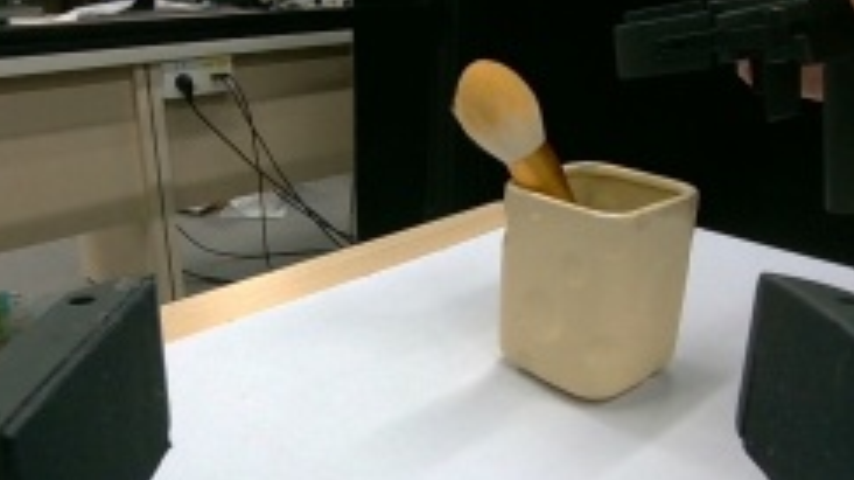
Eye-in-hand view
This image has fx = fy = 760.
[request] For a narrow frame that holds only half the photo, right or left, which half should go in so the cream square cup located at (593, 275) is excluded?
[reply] left
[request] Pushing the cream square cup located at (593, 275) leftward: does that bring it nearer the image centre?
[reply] yes
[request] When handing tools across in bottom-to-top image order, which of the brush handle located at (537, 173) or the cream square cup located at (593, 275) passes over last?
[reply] the brush handle
